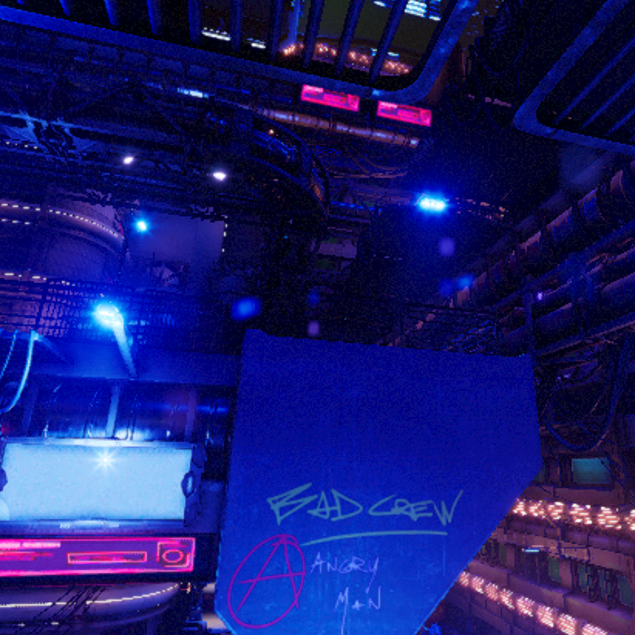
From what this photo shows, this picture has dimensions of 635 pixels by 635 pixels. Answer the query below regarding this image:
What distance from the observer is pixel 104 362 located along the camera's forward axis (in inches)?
426

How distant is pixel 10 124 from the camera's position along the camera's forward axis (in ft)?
58.2

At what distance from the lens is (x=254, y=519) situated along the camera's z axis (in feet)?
34.0

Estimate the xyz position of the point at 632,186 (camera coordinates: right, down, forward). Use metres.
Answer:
(7.69, -3.20, 11.09)

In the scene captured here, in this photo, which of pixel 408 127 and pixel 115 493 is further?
pixel 408 127

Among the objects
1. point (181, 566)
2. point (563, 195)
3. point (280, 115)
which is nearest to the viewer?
point (181, 566)

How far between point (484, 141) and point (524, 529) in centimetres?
2239

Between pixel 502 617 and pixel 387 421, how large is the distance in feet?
78.8

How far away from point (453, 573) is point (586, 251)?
8612mm

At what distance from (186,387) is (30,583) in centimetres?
465

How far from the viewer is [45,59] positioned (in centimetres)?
4511

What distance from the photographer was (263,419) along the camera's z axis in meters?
10.9

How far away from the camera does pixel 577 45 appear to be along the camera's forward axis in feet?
6.64

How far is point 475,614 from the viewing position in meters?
30.6

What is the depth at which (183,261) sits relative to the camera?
44764 mm

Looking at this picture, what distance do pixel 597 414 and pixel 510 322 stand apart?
5.09 metres

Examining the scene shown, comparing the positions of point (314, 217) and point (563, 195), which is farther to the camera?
point (314, 217)

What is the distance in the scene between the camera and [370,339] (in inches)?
1270

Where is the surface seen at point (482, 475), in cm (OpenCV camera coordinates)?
(391, 365, 1135)

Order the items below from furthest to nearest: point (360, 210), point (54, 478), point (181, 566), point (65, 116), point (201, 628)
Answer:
point (201, 628)
point (360, 210)
point (65, 116)
point (181, 566)
point (54, 478)

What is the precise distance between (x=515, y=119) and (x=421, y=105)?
5312 centimetres

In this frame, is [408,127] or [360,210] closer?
[360,210]

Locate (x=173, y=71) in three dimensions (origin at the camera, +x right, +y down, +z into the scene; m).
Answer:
(-13.41, -23.58, 47.92)
